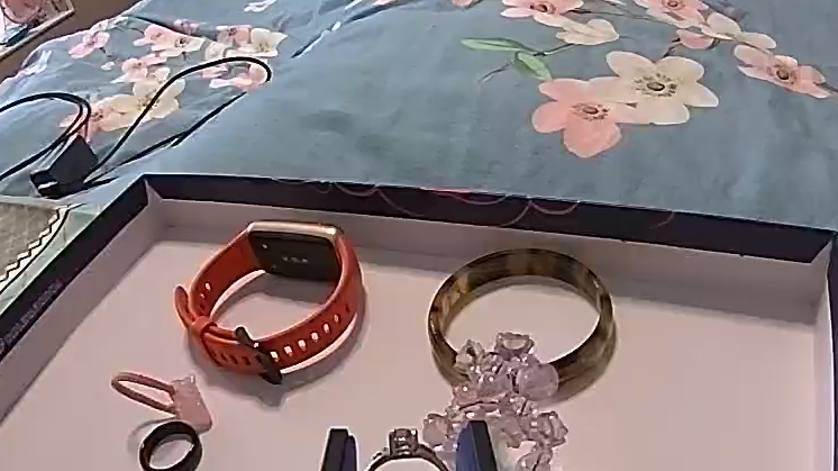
[request] Would a person facing the camera need to reach to their right to get the orange smartwatch?
[reply] yes
[request] Should the camera swing right or left to bring the orange smartwatch toward the centre of the view?
[reply] left
